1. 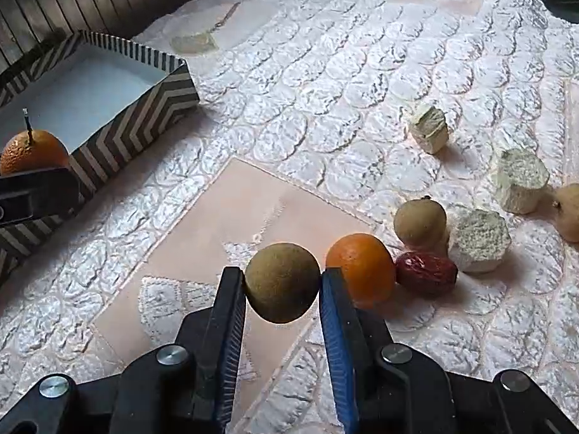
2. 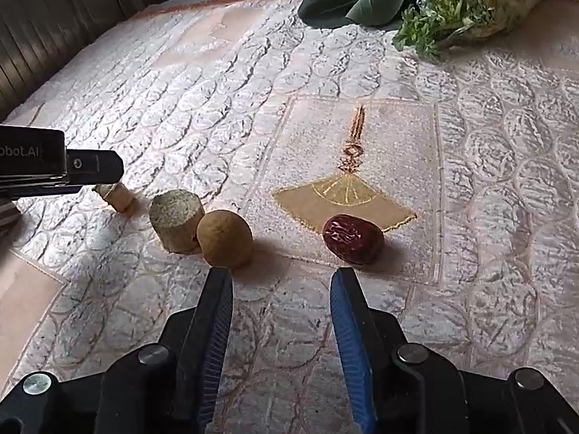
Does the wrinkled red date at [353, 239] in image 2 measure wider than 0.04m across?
No
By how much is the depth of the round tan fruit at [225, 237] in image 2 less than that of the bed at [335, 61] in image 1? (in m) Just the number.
0.116
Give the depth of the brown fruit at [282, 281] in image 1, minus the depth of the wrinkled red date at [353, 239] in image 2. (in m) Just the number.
-0.046
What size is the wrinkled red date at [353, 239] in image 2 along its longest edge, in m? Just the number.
0.028
